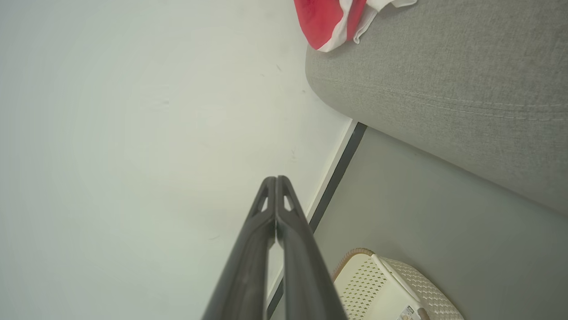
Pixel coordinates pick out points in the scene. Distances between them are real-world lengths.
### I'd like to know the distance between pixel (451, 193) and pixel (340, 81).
Between pixel (451, 193) and pixel (340, 81), the distance is 33.4 centimeters.

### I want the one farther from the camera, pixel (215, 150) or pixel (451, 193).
Between pixel (215, 150) and pixel (451, 193), the greater distance from the camera belongs to pixel (215, 150).

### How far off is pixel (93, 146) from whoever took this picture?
The distance between the camera and pixel (93, 146) comes out to 53.8 centimeters.

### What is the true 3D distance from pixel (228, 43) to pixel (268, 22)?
A string stretched from pixel (228, 43) to pixel (268, 22) would measure 11.0 centimeters.

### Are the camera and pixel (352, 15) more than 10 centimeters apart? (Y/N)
Y

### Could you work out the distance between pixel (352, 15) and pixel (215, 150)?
The segment joining pixel (352, 15) and pixel (215, 150) has a length of 47.5 centimeters.

